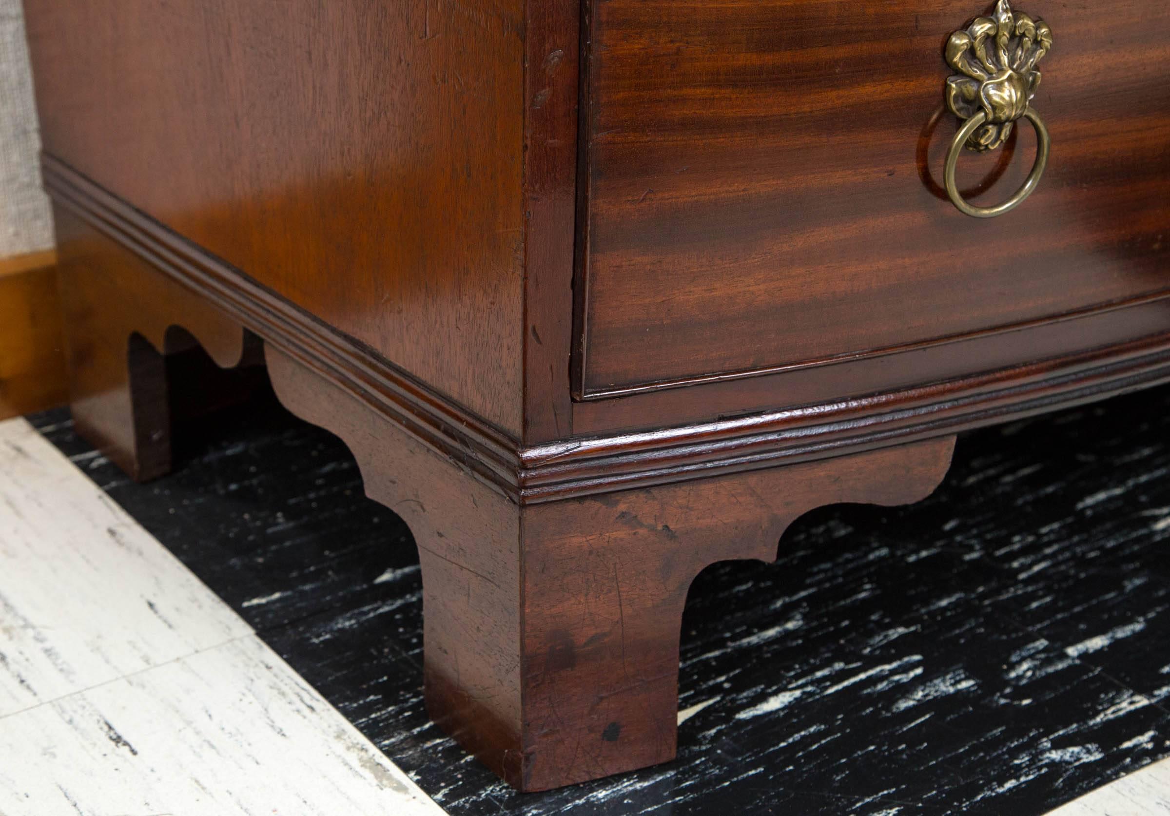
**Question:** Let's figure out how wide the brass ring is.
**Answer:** 0.051 meters

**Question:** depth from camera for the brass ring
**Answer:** 0.929 meters

